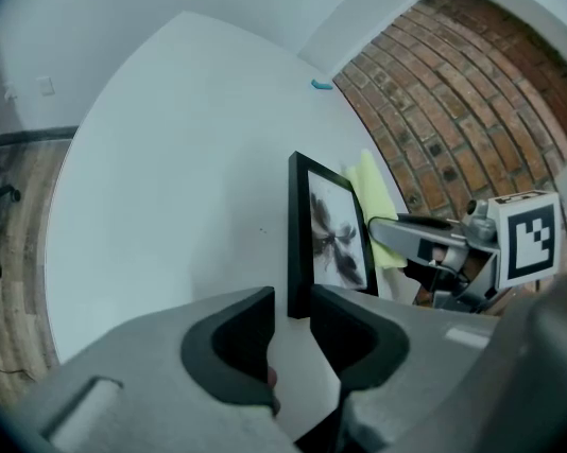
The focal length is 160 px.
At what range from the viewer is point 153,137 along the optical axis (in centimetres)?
9.1

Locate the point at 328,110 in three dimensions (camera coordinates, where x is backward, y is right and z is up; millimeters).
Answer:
(-298, 100, 259)

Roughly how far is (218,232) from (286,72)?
0.378m

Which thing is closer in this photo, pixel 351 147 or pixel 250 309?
pixel 250 309

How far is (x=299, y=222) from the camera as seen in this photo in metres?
0.129

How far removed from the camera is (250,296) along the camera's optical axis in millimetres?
97

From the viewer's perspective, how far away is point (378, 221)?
0.527 ft

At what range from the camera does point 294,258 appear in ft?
0.397

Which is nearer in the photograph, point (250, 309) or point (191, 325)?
point (191, 325)

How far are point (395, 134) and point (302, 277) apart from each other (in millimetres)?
519

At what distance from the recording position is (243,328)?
78 millimetres

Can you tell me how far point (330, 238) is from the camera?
0.486ft

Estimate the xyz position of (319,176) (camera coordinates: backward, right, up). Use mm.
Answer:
(-169, 39, 55)

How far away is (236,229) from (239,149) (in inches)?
2.94

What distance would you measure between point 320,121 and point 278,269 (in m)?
0.264

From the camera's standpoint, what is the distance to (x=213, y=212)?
4.12 inches

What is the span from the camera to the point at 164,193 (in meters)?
0.089

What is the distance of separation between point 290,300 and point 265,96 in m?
0.249

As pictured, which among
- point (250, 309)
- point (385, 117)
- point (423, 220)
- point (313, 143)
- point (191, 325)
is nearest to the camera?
point (191, 325)

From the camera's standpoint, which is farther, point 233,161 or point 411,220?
point 411,220

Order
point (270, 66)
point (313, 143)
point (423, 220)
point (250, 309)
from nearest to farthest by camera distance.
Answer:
point (250, 309)
point (423, 220)
point (313, 143)
point (270, 66)

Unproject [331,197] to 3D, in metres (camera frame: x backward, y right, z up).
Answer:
(-0.169, 0.053, 0.031)

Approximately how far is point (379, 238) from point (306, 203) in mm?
95
